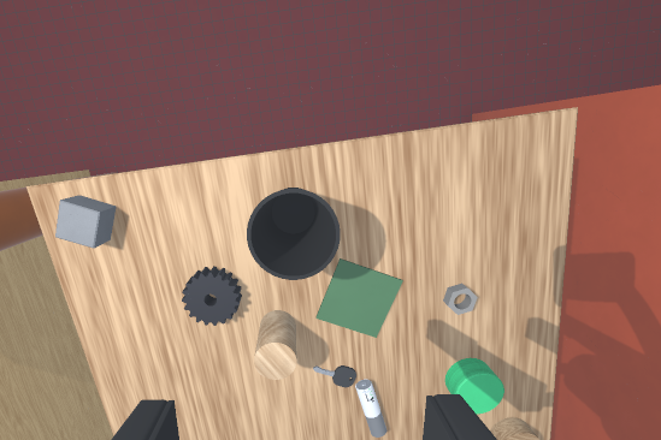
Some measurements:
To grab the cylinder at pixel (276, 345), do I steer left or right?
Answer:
left
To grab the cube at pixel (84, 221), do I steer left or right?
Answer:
left
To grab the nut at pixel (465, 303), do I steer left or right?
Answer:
right
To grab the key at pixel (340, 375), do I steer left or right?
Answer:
right
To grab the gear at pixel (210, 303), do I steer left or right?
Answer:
left
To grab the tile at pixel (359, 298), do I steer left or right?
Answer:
right
